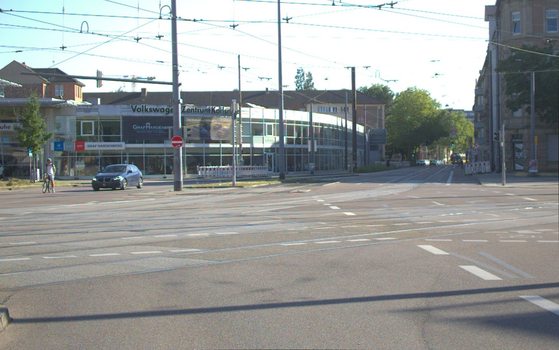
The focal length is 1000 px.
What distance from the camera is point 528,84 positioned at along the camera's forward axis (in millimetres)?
77533

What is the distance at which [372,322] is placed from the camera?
9867 millimetres

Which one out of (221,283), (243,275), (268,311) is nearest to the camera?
(268,311)

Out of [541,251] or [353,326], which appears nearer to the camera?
[353,326]

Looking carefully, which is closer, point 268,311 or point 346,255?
point 268,311

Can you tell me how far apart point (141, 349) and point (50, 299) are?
3125mm

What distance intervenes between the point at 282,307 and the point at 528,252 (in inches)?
285

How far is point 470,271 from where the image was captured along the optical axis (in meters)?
14.2

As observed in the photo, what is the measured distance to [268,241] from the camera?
735 inches

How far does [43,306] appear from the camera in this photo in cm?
1047

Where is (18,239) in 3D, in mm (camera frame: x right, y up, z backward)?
(-5108, -1335, -19643)

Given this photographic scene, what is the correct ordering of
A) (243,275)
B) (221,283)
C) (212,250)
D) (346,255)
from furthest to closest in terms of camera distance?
1. (212,250)
2. (346,255)
3. (243,275)
4. (221,283)

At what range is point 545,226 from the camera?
2206 centimetres

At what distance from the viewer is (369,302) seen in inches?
442

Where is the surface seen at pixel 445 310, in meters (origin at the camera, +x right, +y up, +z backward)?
(1.81, -1.48, -10.75)

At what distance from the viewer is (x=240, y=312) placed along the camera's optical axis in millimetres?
10383

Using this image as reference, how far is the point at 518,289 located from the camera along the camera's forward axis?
12.5 meters

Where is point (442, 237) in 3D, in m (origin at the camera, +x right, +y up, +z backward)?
(3.20, -1.27, -19.30)

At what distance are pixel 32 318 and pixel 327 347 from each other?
9.94 ft

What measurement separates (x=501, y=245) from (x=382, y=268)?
4.49 m

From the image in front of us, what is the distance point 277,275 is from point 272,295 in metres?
1.84

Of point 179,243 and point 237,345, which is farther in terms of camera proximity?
point 179,243

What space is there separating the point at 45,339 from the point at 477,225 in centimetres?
1546
